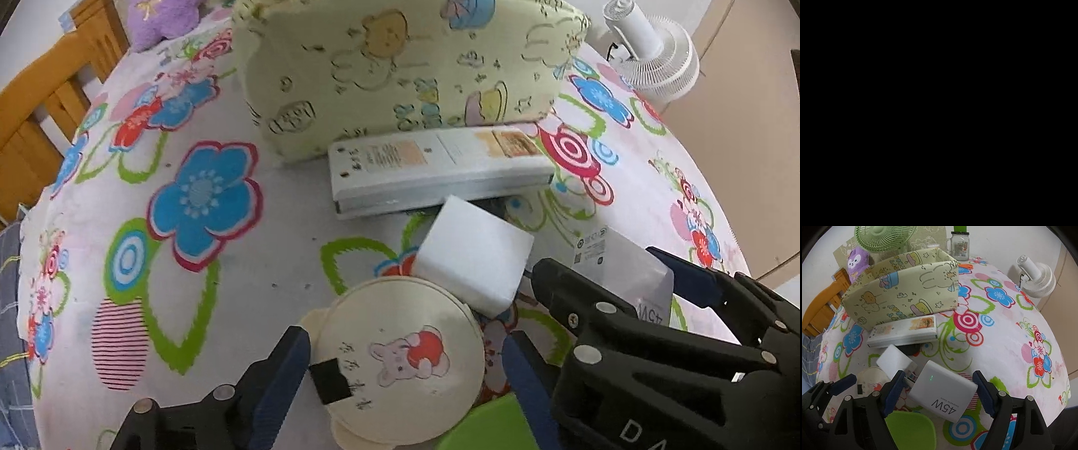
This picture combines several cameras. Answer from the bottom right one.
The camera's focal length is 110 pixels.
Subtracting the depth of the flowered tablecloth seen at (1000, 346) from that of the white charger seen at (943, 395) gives -63 millimeters.
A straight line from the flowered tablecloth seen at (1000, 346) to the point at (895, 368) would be 160 millimeters long.
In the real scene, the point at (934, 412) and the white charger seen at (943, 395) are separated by 19 millimeters, point to point.
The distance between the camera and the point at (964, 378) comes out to 95 millimeters.
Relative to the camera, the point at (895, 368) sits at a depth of 126 millimeters.
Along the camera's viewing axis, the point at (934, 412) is 83 millimeters out.
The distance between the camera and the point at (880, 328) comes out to 164 millimeters.
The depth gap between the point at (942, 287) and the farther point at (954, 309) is 53 millimeters.
